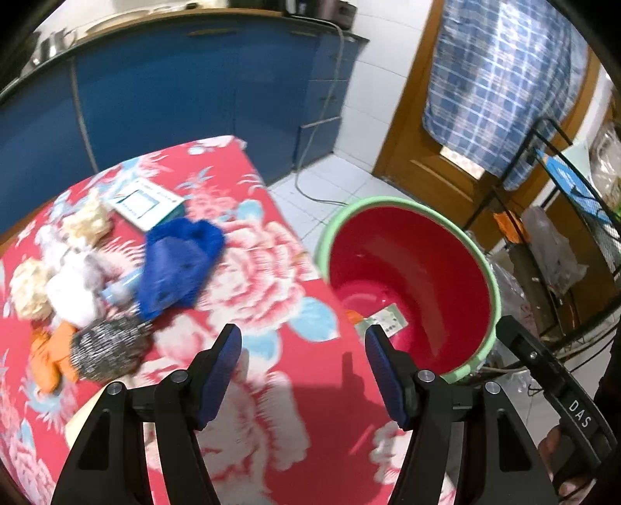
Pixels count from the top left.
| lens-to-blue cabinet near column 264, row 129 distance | 816 millimetres. |
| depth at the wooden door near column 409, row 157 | 1136 millimetres. |
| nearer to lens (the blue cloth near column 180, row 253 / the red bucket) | The blue cloth. |
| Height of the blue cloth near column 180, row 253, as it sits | 44 millimetres. |
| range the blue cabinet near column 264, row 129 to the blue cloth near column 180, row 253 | 842 millimetres. |
